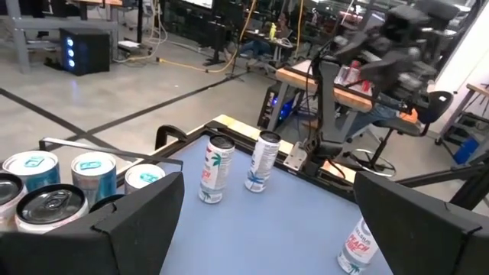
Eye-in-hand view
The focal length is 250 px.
Considering only the image's vertical axis, the way the white can seen at x=267, y=146 lies from the silver can seen at x=53, y=205 is up.
The side of the image the silver can seen at x=53, y=205 must move toward to reach the white can seen at x=267, y=146 is the right.
The depth of the silver can seen at x=53, y=205 relative to the white can seen at x=267, y=146, from the camera's perspective: closer.
